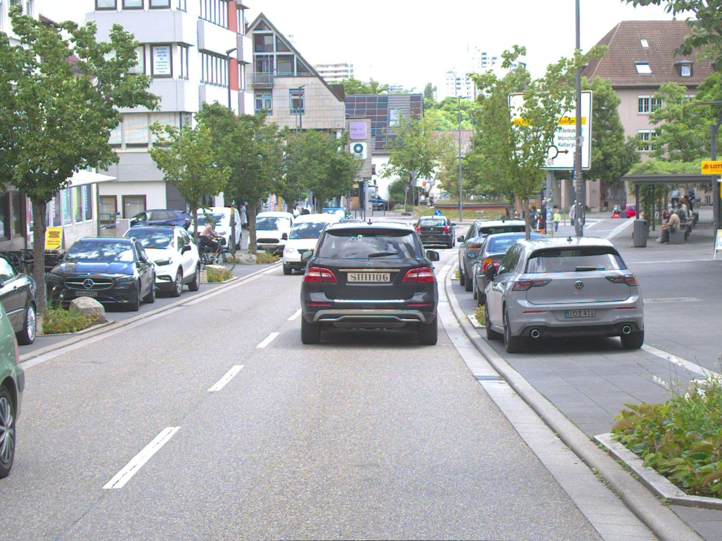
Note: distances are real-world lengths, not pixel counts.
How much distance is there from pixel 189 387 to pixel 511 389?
331 centimetres

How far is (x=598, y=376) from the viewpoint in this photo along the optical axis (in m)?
16.5

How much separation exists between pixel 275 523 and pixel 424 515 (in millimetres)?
845

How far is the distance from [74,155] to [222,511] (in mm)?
18176

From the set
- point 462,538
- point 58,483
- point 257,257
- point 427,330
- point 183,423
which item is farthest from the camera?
point 257,257

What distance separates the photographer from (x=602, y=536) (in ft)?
26.0

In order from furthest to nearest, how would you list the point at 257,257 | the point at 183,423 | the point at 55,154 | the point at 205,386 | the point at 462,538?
the point at 257,257, the point at 55,154, the point at 205,386, the point at 183,423, the point at 462,538

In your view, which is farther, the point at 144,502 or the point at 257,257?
the point at 257,257

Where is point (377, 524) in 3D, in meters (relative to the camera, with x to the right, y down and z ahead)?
(0.09, 1.35, 8.27)

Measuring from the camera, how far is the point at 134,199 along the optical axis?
7858cm

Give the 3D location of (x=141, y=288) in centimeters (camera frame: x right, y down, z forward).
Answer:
(-436, 36, 3065)

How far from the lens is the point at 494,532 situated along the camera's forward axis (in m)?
8.09

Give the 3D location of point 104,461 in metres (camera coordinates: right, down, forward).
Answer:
(-1.77, 1.31, 10.71)

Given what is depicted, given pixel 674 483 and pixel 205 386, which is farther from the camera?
pixel 205 386

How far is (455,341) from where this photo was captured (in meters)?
22.6

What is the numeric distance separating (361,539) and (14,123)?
1956 centimetres

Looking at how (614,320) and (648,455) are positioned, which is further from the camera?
(614,320)

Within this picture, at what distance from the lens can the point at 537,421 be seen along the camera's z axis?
513 inches

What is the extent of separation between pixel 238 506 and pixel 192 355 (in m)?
11.2

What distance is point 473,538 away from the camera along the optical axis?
25.9 feet

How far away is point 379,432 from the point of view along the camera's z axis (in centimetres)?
1206

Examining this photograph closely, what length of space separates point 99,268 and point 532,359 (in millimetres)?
13793

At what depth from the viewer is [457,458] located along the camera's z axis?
10704 mm
